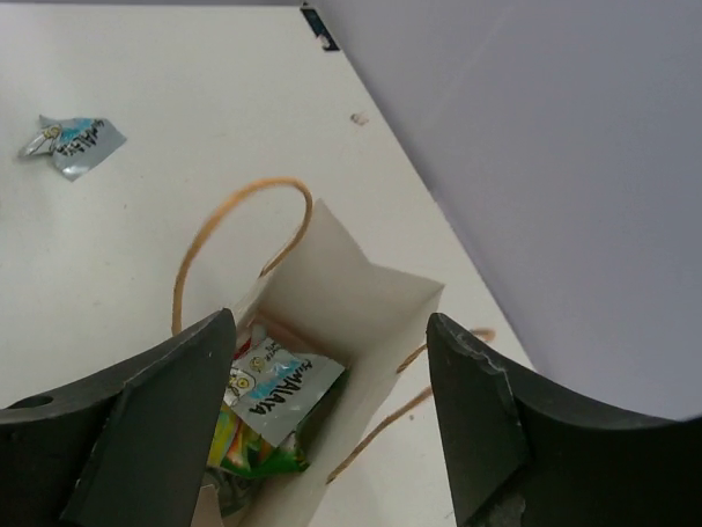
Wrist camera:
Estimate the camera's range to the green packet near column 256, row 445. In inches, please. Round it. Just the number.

14

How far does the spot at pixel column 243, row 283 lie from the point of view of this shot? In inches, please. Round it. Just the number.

21

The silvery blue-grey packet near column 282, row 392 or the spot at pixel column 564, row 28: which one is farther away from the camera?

spot at pixel column 564, row 28

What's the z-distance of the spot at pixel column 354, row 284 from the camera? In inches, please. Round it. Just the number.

13

